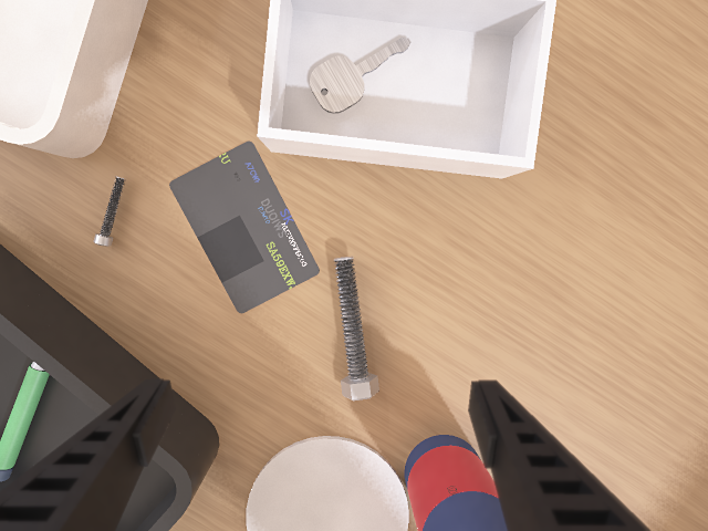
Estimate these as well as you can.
Which is further into the scene, the bottle at (451, 487) or the coaster at (328, 489)? Answer in a sentence.
Answer: I think the coaster.
Can you tell how far the card at (245, 227) is from the camera? Report lengths in cm. Answer in a sentence.
Answer: Its depth is about 28.1 centimetres.
What's the camera depth reading for the key at (347, 77)? Report lengths in cm. Answer in a sentence.
Answer: I'd estimate 27.0 centimetres.
Estimate the true distance between point (457, 361) and the card at (245, 227). Report lengths in cm. Answer in a sentence.
Answer: I'd say 14.7 centimetres.
